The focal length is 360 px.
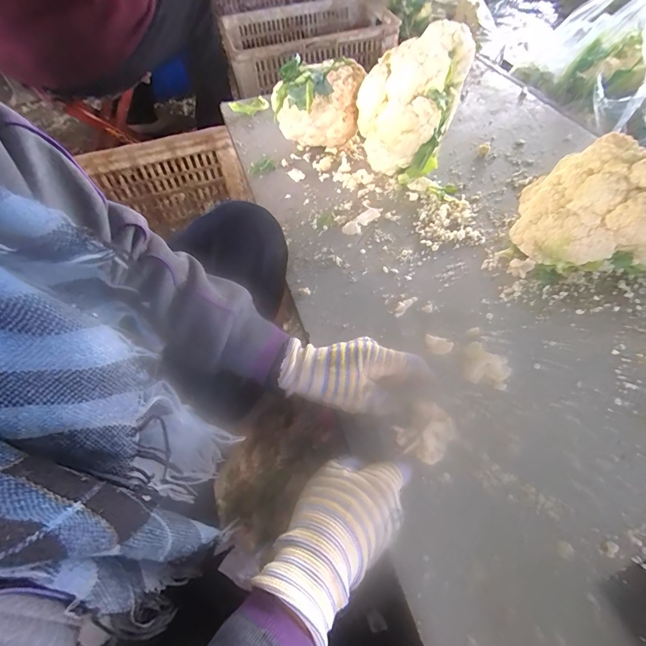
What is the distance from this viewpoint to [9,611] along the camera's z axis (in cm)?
13.6

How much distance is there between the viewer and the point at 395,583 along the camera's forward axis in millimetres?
271

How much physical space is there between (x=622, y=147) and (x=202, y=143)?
2.360ft

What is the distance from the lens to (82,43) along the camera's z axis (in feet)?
2.486

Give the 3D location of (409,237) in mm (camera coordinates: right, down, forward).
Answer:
(120, -119, 501)

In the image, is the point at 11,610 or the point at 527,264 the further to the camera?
the point at 527,264

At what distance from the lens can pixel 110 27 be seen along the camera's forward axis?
0.792 metres

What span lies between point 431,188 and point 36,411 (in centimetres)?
54.1

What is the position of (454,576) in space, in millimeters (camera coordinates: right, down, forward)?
(100, 192, 274)

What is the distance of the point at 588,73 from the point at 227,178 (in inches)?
32.15

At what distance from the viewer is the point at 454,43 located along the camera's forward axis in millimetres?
481

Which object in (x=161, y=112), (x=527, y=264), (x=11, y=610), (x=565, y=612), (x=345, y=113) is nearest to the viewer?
(x=11, y=610)

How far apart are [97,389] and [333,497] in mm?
165

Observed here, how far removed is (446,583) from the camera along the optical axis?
0.272 meters

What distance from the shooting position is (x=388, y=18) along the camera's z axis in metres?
1.114

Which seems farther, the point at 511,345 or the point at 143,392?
the point at 511,345

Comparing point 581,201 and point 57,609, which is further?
point 581,201

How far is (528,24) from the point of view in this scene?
162.8cm

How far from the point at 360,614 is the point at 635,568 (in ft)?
0.690

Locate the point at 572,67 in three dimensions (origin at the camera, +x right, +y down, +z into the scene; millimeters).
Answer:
(567, -580, 823)

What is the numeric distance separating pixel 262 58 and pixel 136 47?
1.157ft

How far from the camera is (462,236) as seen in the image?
0.491 m

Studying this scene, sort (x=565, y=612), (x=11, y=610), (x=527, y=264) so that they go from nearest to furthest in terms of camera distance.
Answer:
(x=11, y=610), (x=565, y=612), (x=527, y=264)
